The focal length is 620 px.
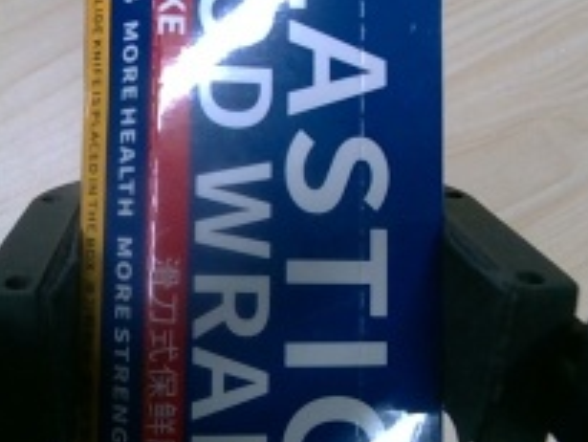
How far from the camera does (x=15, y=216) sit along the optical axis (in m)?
0.229

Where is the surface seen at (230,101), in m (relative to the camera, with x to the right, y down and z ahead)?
(-0.009, -0.016, 0.083)

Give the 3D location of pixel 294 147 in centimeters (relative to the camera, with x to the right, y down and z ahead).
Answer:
(0.0, -1.0, 8.5)

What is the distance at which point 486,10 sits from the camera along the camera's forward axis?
274mm

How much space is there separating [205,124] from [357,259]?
2.7 cm

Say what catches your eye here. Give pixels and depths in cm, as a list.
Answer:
- box [273, 170]: 8.5 cm

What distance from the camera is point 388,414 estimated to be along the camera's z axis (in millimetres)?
87

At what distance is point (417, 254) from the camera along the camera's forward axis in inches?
3.53

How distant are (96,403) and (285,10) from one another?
5.9 centimetres

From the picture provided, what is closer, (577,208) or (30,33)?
(30,33)

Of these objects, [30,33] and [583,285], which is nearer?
[30,33]

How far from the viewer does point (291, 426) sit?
8.3 centimetres

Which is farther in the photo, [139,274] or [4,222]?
[4,222]

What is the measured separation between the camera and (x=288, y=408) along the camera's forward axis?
8.3cm

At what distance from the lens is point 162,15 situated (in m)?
0.081

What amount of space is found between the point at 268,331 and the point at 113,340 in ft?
0.067

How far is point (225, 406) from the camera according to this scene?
8.1cm
